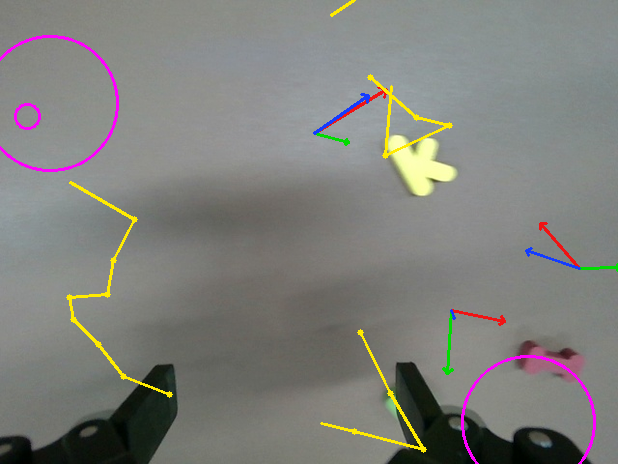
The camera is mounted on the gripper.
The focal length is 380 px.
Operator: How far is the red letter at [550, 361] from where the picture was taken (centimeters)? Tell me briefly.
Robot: Roughly 20.7 centimeters from the viewpoint.
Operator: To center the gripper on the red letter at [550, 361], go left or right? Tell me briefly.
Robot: Easy: right.
